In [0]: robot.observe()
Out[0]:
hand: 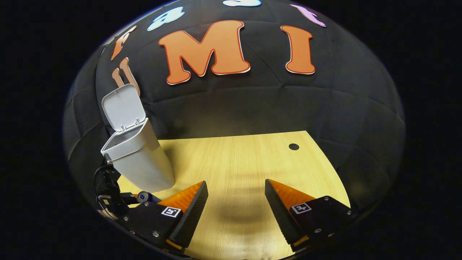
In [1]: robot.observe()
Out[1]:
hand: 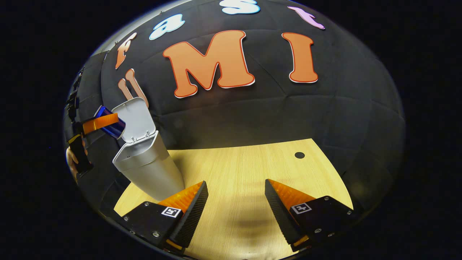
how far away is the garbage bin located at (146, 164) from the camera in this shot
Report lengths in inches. 11.3
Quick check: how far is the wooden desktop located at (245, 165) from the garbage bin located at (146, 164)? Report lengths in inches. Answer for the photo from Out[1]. 16.6
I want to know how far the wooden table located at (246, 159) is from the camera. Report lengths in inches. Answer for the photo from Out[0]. 19.6
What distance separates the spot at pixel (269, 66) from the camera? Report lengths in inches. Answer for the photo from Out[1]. 14.5
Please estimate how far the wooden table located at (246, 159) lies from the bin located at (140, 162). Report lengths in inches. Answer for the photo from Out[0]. 16.6
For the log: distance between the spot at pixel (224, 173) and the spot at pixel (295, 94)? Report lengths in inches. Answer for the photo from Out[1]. 20.5
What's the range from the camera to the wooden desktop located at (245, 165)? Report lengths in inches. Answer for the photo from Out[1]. 20.6
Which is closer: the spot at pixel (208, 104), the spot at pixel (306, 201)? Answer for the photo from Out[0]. spot at pixel (306, 201)
